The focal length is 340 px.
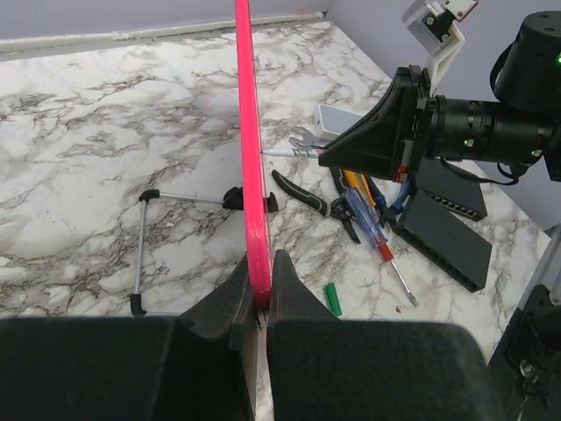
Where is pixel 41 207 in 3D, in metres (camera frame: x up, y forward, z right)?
(0.008, 0.362, -0.258)

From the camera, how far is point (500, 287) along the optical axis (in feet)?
1.873

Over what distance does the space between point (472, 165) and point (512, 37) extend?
249mm

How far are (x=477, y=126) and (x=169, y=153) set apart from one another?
361mm

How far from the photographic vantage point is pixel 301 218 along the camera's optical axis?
19.20 inches

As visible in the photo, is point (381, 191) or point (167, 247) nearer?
point (167, 247)

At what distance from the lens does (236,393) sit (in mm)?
70

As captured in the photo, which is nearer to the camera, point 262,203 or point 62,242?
point 262,203

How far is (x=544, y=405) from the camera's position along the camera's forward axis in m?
0.472

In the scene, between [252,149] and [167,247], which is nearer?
[252,149]

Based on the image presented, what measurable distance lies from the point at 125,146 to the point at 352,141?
288mm

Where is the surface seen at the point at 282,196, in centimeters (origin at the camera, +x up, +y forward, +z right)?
(2.7, 49.6, -0.1)

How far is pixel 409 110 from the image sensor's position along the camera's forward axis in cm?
31.0

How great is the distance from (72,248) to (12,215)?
0.223 feet

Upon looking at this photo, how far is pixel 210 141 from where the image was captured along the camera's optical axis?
19.59 inches

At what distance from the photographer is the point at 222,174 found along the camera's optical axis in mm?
474

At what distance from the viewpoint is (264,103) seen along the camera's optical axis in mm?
588

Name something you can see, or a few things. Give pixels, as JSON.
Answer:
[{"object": "wire stand", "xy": [140, 254]}]
